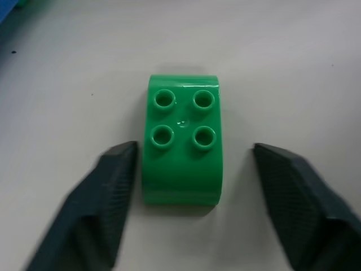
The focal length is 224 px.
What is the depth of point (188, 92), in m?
0.090
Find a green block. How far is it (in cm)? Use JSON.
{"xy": [183, 147], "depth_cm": 8.3}
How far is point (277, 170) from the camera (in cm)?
8.2
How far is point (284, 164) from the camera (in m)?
0.077
